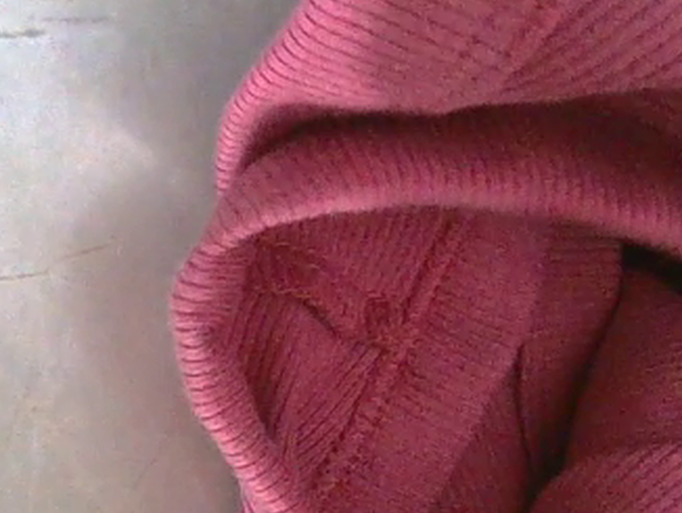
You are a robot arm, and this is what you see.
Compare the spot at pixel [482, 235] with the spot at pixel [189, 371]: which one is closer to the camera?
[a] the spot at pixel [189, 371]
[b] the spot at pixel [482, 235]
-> a
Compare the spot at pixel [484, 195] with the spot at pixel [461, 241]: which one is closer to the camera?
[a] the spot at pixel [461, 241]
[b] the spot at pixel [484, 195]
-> b
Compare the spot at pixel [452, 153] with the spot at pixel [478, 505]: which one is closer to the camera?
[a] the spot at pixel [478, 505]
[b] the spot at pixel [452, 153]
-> b
